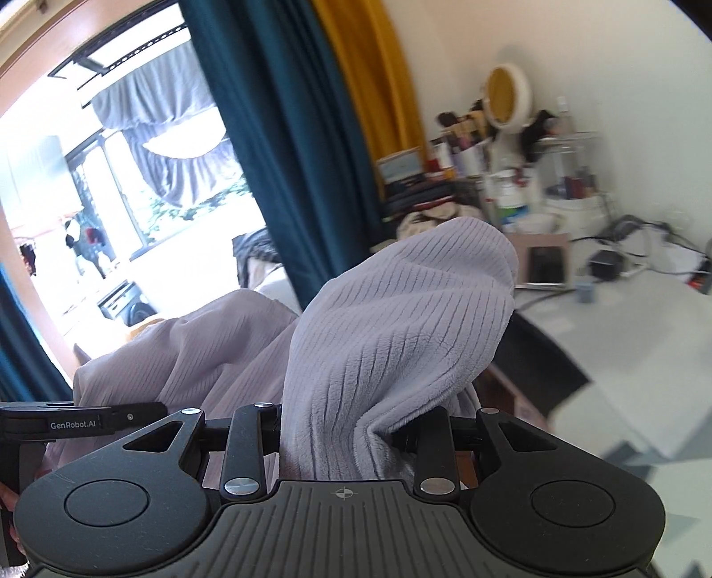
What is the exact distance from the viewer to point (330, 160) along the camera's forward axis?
2.943 feet

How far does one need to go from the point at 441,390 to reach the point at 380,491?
0.03 meters

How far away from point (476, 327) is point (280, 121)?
3.172ft

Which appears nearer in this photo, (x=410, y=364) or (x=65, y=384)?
(x=410, y=364)

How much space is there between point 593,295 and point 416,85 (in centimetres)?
96.2

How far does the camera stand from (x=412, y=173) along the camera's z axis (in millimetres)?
986

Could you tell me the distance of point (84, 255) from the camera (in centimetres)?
269.9

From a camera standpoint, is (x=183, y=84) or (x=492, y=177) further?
(x=183, y=84)

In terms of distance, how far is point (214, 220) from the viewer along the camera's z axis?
252.1cm

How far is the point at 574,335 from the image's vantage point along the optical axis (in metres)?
0.41

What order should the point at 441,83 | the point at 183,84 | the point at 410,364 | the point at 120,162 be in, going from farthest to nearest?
the point at 120,162, the point at 183,84, the point at 441,83, the point at 410,364

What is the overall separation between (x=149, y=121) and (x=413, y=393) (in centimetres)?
306.5

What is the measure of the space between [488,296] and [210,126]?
2897 millimetres

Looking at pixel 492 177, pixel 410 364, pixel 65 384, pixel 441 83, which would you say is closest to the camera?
pixel 410 364

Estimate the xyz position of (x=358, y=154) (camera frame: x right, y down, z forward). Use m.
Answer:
(0.059, -0.493, 0.935)

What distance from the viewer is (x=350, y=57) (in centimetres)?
84.5

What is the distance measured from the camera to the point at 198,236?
256.6cm

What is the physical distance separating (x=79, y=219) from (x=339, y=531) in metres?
3.91

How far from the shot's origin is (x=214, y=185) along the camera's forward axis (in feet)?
8.29

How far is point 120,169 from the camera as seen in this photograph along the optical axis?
8.351 feet

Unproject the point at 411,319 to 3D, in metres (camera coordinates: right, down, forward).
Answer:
(0.019, 0.001, 0.089)

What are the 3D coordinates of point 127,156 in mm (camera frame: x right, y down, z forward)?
(-2043, -1549, 2477)
